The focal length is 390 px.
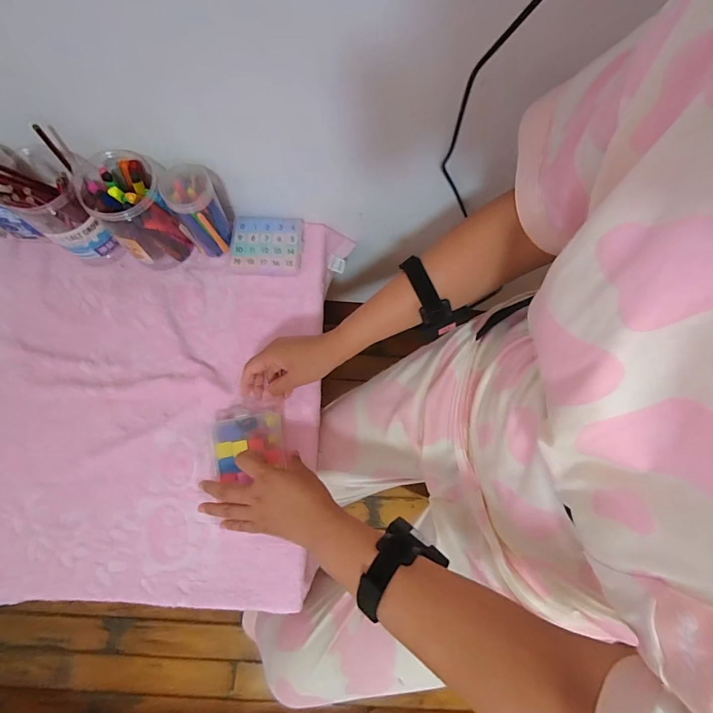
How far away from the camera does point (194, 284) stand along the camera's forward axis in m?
0.620

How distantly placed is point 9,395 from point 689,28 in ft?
2.618

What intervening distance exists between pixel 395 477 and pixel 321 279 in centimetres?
32.9

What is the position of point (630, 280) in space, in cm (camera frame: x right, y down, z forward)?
(15.2, -4.2, 21.6)

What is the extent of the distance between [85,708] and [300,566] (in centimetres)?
88.2

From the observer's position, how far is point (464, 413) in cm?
47.9

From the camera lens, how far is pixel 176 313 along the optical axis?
60.5 cm

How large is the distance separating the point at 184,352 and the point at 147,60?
0.356m

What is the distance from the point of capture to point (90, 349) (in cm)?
59.0

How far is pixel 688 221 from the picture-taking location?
191 mm

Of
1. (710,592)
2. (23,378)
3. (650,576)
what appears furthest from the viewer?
(23,378)

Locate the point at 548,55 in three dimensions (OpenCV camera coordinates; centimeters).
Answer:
(18.6, -29.1, 37.6)

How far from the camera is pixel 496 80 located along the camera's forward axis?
403 millimetres

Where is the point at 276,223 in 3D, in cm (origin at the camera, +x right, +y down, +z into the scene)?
(-13.0, -21.7, 63.2)

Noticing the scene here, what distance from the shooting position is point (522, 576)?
0.426 m

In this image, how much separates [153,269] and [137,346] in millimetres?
131

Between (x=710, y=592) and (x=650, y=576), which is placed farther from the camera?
(x=650, y=576)

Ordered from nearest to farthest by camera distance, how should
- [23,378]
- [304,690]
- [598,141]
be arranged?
[598,141] → [304,690] → [23,378]

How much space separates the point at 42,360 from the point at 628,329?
0.724m

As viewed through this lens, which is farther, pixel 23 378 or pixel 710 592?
pixel 23 378

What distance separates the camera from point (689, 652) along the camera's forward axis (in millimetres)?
187

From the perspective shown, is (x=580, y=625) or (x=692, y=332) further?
(x=580, y=625)

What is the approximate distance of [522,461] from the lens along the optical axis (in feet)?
1.192
